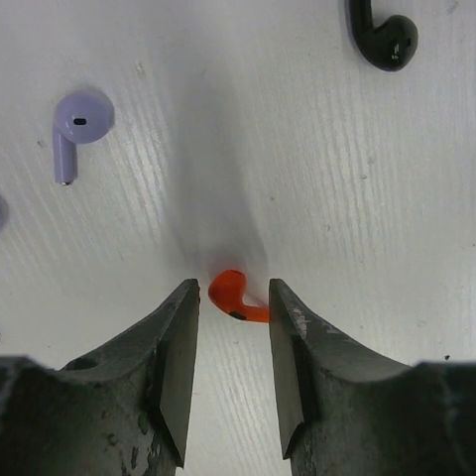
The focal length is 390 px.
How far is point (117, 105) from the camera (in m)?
0.127
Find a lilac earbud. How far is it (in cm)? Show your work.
Pixel: (83, 116)
Endpoints: (55, 157), (100, 93)
Apparent span = √((100 − 55)² + (157 − 93)²) = 78 px
Real span ≈ 2.6 cm
Depth = focal length × real span / apparent span = 390 × 2.6 / 78 = 13.0 cm
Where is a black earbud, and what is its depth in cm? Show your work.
Pixel: (387, 45)
Endpoints: (351, 23), (413, 52)
Apparent span = √((413 − 351)² + (52 − 23)²) = 68 px
Real span ≈ 2.1 cm
Depth = focal length × real span / apparent span = 390 × 2.1 / 68 = 12.0 cm
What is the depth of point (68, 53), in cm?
12.0
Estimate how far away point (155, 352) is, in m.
0.082
